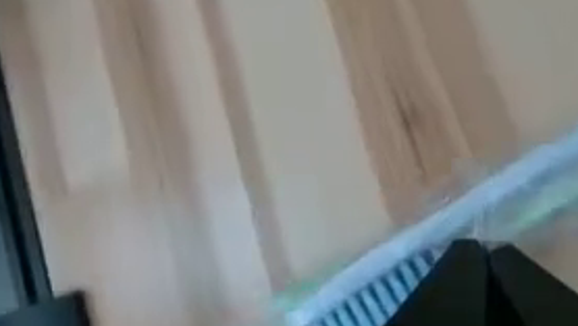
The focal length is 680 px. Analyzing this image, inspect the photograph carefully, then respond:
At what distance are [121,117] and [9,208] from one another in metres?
0.070

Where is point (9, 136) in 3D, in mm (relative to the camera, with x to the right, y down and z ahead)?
(-101, -10, 273)

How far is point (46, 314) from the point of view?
0.250 metres

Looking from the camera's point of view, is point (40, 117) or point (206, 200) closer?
point (206, 200)

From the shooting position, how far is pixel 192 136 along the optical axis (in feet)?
0.707

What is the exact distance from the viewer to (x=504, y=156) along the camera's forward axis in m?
0.153

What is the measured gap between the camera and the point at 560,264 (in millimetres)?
145

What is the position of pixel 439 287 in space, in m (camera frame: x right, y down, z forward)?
(0.019, 0.016, 0.083)

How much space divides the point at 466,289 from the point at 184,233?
14.7cm

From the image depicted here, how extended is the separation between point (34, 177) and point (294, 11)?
12.7 cm

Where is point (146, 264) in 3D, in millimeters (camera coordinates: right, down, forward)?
(-44, 33, 229)

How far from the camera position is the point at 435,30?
0.536ft

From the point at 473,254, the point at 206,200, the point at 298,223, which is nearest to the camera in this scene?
the point at 473,254

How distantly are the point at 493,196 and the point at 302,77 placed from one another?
6.6 centimetres

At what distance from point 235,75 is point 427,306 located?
13.6cm

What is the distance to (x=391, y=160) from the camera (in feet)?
0.565

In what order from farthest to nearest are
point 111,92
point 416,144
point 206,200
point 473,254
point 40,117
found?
point 40,117 > point 111,92 > point 206,200 > point 416,144 > point 473,254

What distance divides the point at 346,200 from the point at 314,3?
0.055 meters

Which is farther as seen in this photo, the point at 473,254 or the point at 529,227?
the point at 529,227

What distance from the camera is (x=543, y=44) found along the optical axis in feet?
0.481

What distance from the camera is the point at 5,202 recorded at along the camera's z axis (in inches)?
10.84

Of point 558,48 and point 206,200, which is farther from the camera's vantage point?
point 206,200

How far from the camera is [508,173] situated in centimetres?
15.1
